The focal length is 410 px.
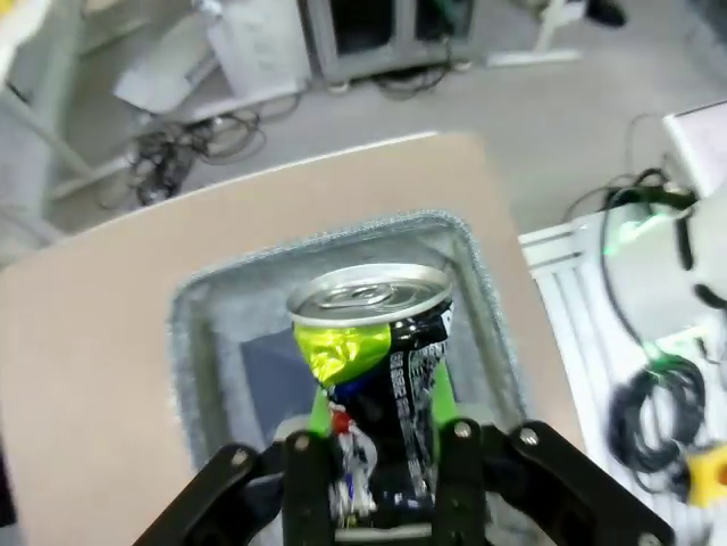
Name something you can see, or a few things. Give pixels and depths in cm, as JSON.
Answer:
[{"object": "Can basket", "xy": [460, 243], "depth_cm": 28.6}, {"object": "dark can", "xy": [375, 342], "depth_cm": 11.2}]

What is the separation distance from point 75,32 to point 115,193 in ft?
4.324

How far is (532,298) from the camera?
0.344 m

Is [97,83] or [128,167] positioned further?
[97,83]

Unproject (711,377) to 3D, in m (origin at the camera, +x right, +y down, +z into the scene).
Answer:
(0.487, 0.137, 0.416)

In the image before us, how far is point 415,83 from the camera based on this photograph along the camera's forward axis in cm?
144.9

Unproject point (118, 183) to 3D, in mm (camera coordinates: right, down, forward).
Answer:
(-981, -381, 1418)

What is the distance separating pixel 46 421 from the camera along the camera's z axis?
31.8 centimetres

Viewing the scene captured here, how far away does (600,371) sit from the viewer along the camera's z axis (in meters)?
0.447

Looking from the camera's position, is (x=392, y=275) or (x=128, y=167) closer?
(x=392, y=275)

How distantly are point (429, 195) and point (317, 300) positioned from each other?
0.890ft

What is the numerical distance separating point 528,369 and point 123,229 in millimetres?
413

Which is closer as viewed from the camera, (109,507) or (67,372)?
(109,507)

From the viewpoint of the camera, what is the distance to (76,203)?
55.43 inches

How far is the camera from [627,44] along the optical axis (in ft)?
5.022

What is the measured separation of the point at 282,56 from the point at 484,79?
780 mm

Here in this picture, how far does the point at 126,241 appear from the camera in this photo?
37.1 cm

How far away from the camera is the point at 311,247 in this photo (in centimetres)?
27.9
